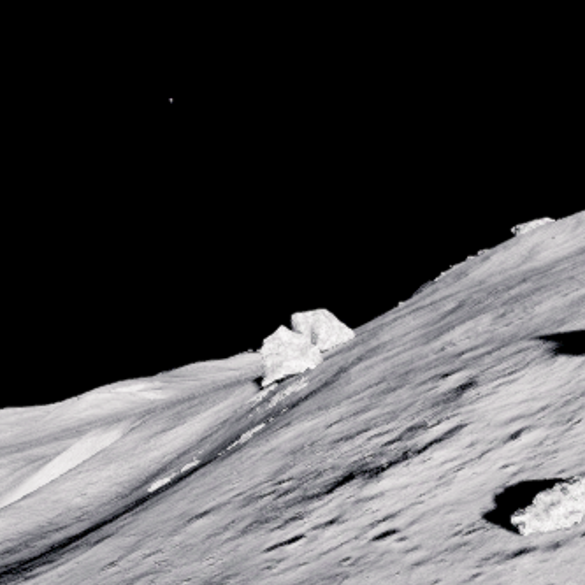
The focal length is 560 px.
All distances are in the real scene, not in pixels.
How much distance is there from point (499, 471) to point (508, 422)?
354 centimetres

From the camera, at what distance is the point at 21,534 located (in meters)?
50.3

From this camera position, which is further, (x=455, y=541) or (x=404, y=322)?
(x=404, y=322)

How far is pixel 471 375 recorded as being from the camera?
26499 mm

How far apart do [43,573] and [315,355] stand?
1548 inches

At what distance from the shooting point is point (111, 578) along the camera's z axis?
1992 centimetres

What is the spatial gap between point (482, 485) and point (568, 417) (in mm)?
4112

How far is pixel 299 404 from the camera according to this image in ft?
133

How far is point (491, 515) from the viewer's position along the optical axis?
13.8 meters

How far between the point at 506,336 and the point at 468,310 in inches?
701

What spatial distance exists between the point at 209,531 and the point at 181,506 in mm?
5881

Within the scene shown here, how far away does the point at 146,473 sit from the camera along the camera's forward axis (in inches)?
2149

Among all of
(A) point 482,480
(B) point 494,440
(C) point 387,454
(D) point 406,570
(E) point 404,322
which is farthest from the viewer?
(E) point 404,322

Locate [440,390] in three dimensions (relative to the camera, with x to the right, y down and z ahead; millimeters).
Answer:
(6633, 4732, 26095)

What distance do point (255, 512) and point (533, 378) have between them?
11933 millimetres

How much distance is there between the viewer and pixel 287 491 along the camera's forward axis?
21.5 metres

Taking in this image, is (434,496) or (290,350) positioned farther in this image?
(290,350)

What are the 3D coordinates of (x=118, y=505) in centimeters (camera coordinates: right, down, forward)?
(-1490, 1830, 4448)

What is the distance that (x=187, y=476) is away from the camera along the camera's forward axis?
113 ft

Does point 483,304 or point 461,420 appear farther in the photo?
point 483,304

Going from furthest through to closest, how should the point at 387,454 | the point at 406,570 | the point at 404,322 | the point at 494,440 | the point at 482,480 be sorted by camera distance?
the point at 404,322 → the point at 387,454 → the point at 494,440 → the point at 482,480 → the point at 406,570

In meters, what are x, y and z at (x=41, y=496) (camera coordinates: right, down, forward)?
(-30.86, 25.10, 62.99)

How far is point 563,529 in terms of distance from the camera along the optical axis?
12.1m
